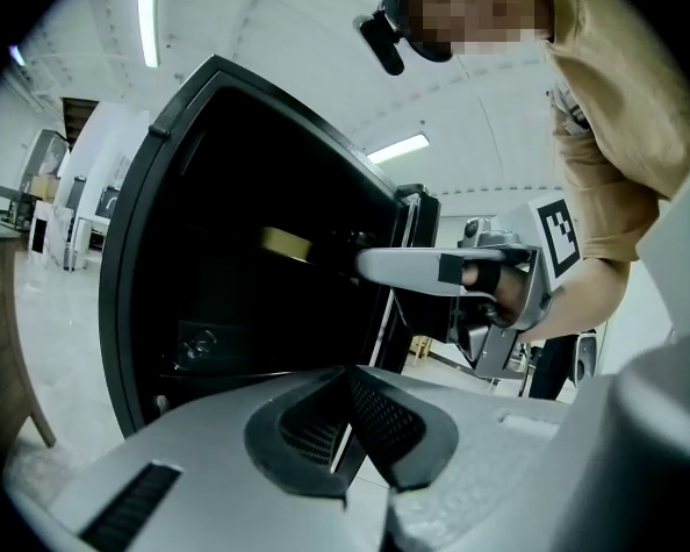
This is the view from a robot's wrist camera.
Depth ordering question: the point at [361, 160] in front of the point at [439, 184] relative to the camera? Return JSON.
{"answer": true}

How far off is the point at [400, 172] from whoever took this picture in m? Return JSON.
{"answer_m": 2.65}

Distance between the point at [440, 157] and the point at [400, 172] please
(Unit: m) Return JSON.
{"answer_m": 0.77}

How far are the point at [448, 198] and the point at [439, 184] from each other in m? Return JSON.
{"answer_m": 0.40}

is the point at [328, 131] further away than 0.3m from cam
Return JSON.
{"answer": false}

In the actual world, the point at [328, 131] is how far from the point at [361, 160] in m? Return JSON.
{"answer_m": 0.07}

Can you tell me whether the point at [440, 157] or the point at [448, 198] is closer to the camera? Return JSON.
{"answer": "point at [440, 157]"}

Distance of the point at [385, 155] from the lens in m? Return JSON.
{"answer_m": 1.90}

